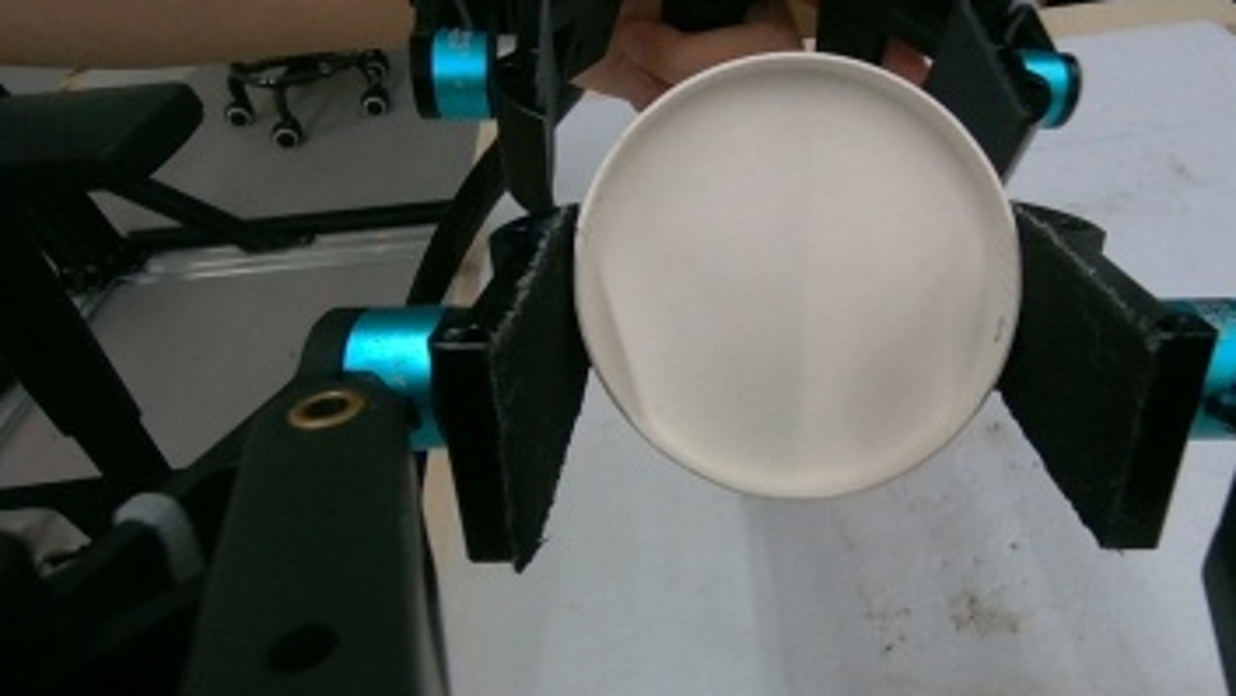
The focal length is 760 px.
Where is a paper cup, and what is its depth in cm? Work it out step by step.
Position in the image: (796, 271)
Endpoints: (575, 274), (1020, 274)
Apparent size = 1020 - 575 = 445 px
Real size ~ 5.5 cm
Depth = focal length * real size / apparent size = 760 * 5.5 / 445 = 9.4 cm
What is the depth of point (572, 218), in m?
0.10
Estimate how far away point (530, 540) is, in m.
0.08
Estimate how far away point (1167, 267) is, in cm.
35.6
